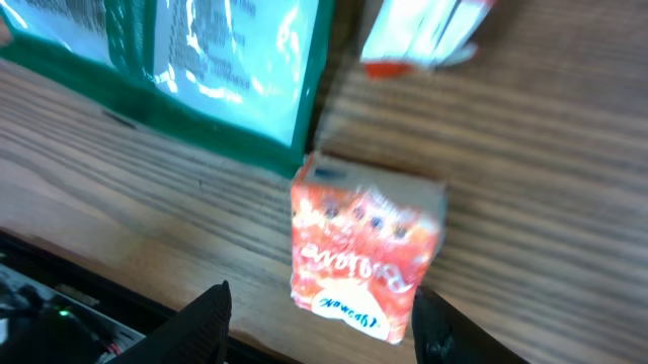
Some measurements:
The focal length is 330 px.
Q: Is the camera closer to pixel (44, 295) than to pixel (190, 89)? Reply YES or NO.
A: NO
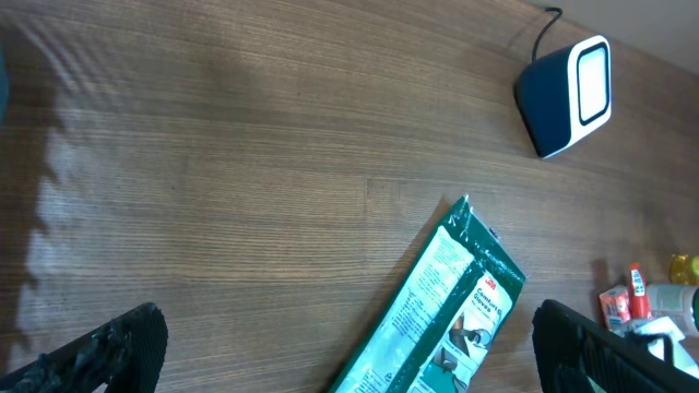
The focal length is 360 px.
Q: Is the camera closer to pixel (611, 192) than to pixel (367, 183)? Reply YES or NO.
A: NO
